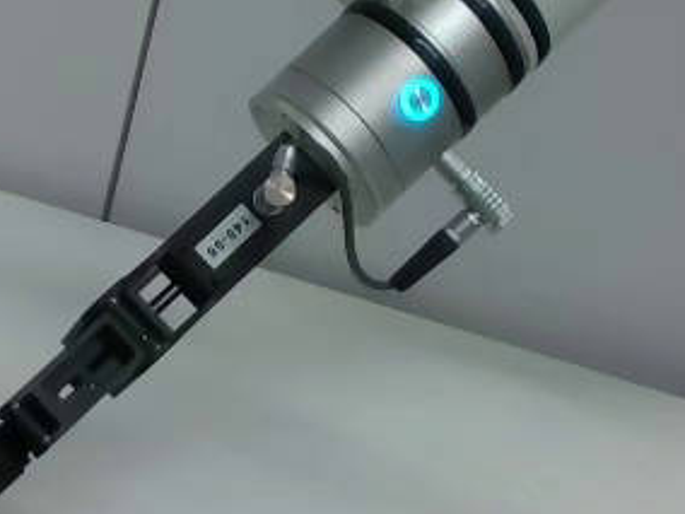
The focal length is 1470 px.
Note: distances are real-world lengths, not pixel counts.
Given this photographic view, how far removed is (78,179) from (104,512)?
379mm

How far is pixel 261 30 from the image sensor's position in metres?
0.813

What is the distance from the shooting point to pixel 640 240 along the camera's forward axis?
81.8 cm

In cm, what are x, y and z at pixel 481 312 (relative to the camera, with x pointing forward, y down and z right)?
(83.2, 3.1, 7.7)

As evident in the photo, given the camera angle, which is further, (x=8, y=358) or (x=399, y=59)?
(x=8, y=358)

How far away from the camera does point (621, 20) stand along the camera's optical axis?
0.794 m

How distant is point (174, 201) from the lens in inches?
33.08

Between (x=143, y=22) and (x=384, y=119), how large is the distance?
1.320 ft

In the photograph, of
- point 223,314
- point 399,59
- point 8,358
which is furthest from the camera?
point 223,314

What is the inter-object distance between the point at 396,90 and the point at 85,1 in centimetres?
41.4

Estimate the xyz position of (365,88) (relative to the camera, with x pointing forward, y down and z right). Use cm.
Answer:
(44.7, -5.1, 0.7)

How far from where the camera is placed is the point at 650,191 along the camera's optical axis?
2.663 ft

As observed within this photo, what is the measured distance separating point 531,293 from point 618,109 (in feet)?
0.361

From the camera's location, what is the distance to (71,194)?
0.845m

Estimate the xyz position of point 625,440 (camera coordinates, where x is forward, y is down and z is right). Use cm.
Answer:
(70.9, 8.6, 13.2)

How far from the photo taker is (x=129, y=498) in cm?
51.1

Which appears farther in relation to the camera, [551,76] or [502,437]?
[551,76]

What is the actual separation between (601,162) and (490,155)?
0.191 ft

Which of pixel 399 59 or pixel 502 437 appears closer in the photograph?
pixel 399 59

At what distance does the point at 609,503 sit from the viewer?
62.8 cm

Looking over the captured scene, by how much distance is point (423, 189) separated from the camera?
2.690ft

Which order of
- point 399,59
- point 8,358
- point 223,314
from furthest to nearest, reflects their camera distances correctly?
point 223,314
point 8,358
point 399,59

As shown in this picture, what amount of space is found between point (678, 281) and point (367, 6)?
0.410m
